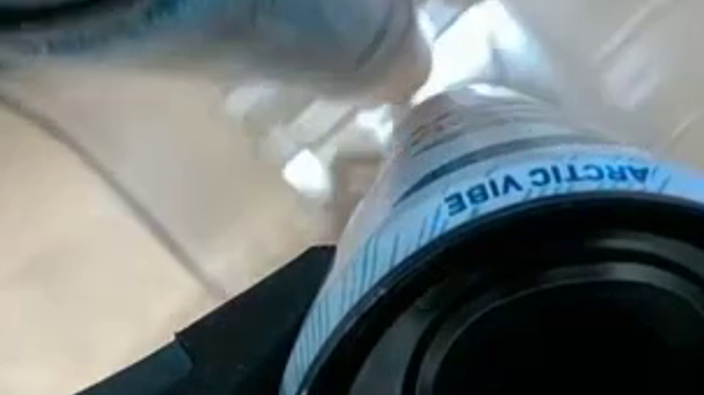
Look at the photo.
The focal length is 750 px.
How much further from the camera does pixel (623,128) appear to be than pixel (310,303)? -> Approx. 14.0cm
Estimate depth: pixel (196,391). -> Approx. 6.8cm
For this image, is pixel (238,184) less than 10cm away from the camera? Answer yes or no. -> No
